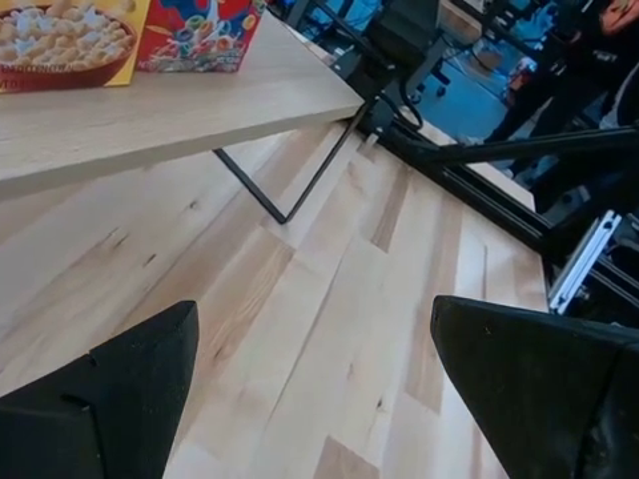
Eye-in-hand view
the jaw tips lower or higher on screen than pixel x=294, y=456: higher
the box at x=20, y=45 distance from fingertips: 15.4 cm
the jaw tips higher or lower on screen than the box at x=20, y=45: lower
